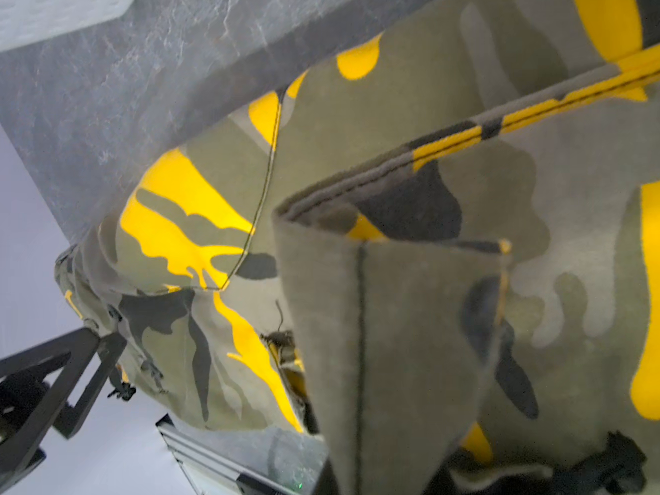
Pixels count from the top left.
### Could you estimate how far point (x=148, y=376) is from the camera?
From the lens, point (x=148, y=376) is about 39.8 centimetres away.

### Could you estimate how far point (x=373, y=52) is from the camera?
From the lens, point (x=373, y=52) is about 11.3 centimetres away.

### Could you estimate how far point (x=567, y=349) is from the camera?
From the lens, point (x=567, y=349) is about 10.9 centimetres away.

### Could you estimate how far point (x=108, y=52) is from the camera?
From the lens, point (x=108, y=52) is about 26.3 centimetres away.

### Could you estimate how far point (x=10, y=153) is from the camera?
From the lens, point (x=10, y=153) is about 52.4 centimetres away.

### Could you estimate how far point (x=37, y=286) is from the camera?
From the lens, point (x=37, y=286) is about 54.5 centimetres away.

